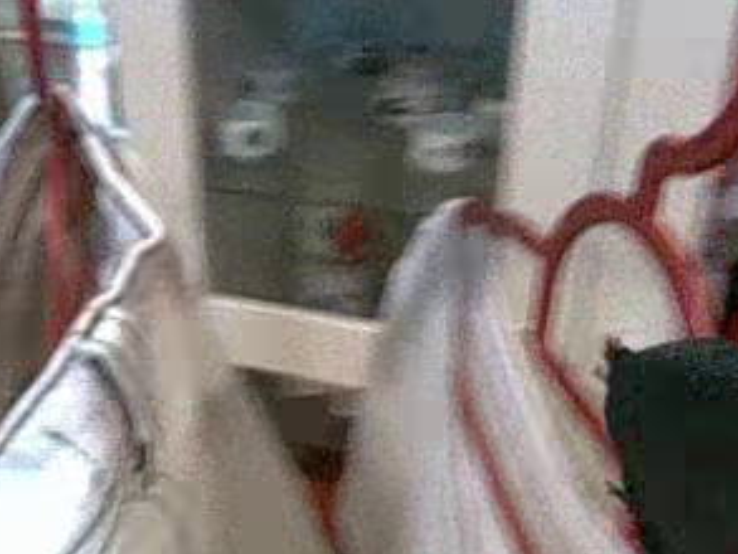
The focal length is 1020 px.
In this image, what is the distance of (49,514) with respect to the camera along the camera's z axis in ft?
0.651

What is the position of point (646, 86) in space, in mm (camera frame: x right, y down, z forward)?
(165, -116, 649)

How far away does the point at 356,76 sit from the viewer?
2.879 feet

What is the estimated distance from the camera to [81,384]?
202 millimetres

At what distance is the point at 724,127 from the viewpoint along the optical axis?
20.3 centimetres

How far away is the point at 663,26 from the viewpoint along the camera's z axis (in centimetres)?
62.9

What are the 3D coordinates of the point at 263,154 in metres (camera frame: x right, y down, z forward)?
(-0.091, -0.104, 0.862)

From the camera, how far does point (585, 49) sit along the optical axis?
64.7cm

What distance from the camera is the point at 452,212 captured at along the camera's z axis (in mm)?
333

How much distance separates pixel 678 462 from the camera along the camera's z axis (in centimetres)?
9.7

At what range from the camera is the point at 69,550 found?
198 mm

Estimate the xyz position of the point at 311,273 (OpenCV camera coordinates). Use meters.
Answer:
(-0.054, -0.004, 0.932)

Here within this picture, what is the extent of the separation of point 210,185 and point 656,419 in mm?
751
